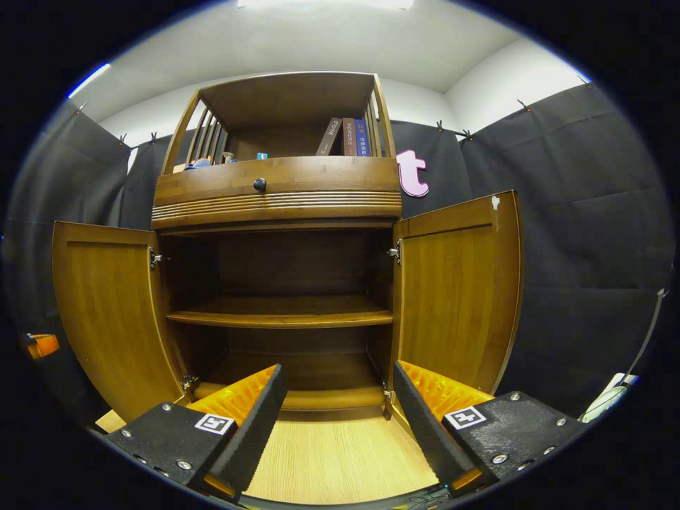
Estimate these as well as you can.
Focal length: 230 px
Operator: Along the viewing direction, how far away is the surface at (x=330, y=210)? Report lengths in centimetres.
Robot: 43.6 centimetres.
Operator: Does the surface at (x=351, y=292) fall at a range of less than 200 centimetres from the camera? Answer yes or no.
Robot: Yes.
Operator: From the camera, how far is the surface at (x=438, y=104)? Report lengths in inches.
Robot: 74.2 inches.
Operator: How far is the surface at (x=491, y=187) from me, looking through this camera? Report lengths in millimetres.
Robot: 1022 millimetres.
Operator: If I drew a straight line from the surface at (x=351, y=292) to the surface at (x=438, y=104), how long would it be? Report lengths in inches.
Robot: 104.0 inches.
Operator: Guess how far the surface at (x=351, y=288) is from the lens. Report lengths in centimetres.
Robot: 85.1 centimetres.
